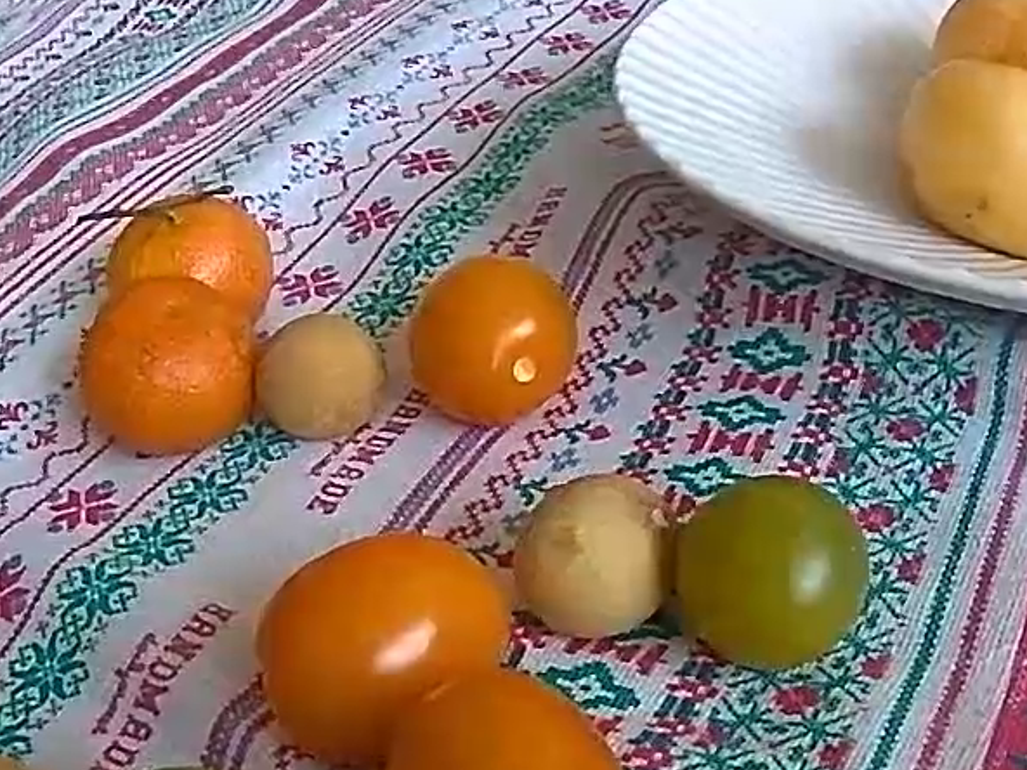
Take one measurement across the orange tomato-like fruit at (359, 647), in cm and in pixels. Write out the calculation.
True span ≈ 3.7 cm
Edge pixels: (275, 716), (473, 555)
Apparent span = √((473 − 275)² + (716 − 555)²) = 255 px
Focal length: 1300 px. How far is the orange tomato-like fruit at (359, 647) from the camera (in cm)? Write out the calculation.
Depth = focal length × true span / apparent span = 1300 × 3.7 / 255 = 18.9 cm
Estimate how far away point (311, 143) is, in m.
0.35
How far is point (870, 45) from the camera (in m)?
0.31
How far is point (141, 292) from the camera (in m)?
0.26
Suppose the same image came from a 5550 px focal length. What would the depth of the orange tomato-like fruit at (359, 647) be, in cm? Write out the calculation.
Depth = focal length × true span / apparent span = 5550 × 3.7 / 255 = 80.5 cm
